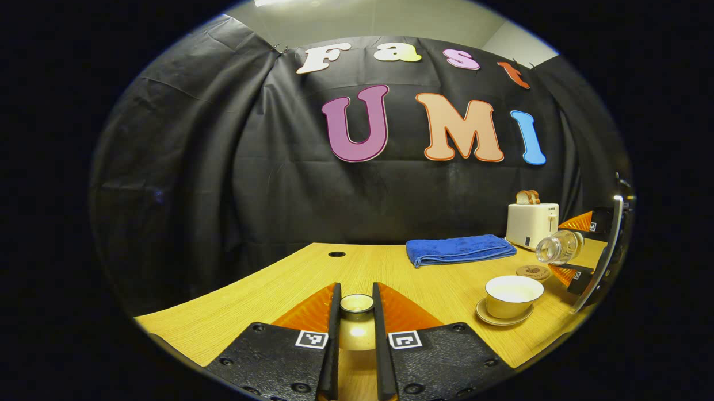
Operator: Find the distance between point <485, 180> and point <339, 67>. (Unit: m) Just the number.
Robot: 0.848
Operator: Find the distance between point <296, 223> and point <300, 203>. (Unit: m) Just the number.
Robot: 0.088
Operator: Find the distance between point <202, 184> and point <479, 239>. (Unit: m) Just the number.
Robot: 0.942
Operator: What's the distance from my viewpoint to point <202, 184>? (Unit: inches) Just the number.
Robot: 17.2
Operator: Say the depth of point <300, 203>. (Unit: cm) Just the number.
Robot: 68.7
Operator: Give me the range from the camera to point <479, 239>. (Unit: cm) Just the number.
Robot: 51.7
